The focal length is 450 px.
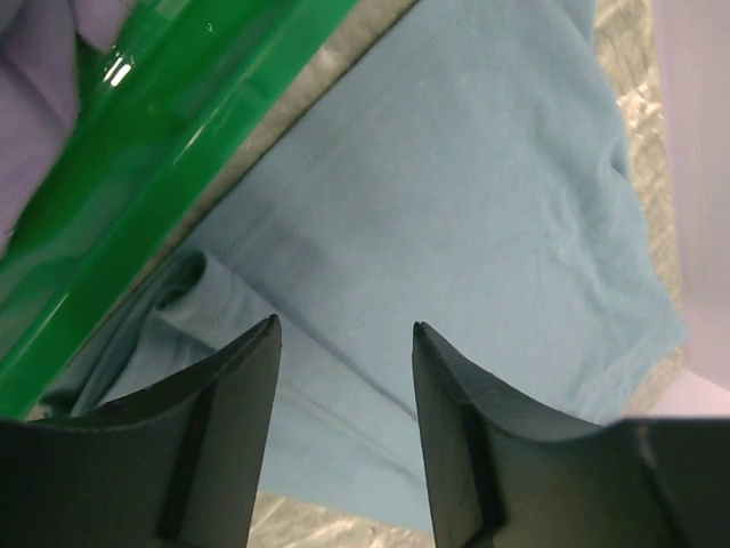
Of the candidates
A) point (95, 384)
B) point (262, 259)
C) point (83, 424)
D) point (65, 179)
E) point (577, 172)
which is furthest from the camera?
point (577, 172)

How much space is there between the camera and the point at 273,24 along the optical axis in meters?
0.10

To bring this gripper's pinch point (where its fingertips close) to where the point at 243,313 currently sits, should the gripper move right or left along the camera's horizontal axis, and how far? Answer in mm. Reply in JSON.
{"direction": "left", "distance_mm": 41}

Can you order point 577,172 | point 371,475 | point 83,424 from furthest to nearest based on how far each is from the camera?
point 371,475, point 577,172, point 83,424

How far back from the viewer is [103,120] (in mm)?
127

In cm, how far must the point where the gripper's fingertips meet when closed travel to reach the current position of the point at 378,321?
10.3

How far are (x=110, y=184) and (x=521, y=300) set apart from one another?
0.29m

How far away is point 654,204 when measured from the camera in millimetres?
405

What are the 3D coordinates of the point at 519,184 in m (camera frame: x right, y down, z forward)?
(0.095, -0.056, 0.271)

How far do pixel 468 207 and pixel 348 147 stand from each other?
0.09m

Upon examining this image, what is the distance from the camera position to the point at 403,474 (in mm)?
349

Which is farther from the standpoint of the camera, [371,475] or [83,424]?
[371,475]

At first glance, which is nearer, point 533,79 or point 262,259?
point 262,259

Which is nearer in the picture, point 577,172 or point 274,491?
point 274,491

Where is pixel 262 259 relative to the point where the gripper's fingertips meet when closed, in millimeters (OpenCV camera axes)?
(-37, -25, 41)

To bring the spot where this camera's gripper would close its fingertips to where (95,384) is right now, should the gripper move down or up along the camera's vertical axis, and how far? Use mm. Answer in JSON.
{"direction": "down", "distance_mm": 20}

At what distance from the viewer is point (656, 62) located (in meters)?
0.30

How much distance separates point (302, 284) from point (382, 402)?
11.8 centimetres

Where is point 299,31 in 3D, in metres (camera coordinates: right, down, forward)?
(-0.014, -0.054, 0.098)

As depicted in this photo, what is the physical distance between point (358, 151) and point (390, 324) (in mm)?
106

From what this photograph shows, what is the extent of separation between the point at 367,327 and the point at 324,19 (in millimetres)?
172

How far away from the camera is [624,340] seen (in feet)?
1.61

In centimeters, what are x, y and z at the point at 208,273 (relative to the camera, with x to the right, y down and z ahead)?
(-5.3, -0.1, 15.1)

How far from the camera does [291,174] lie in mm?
180

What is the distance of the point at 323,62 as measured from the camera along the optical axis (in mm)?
168

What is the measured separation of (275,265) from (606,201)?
0.808 ft

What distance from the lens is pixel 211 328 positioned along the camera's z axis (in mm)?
164
